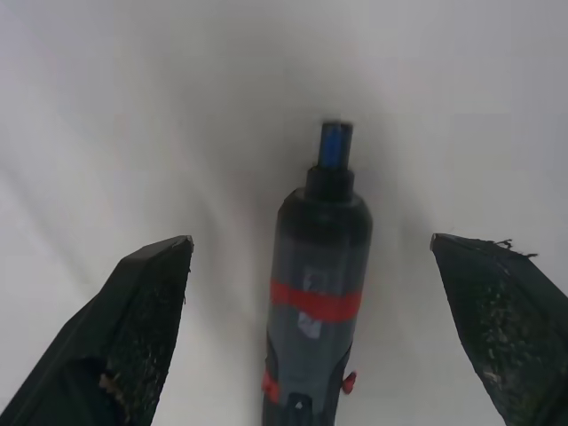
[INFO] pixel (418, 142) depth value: 11.9 cm.
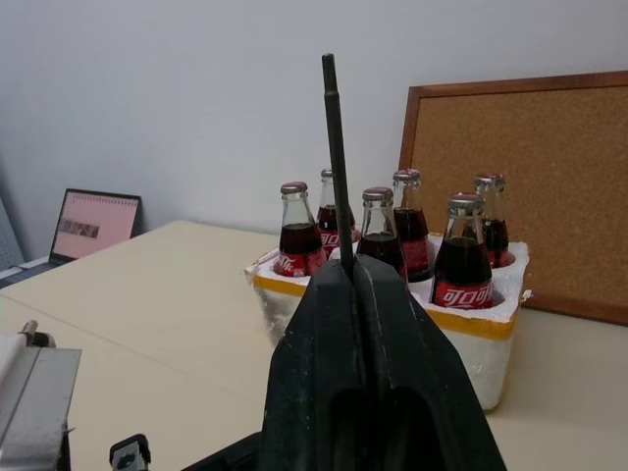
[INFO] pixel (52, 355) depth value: 11.1 cm.
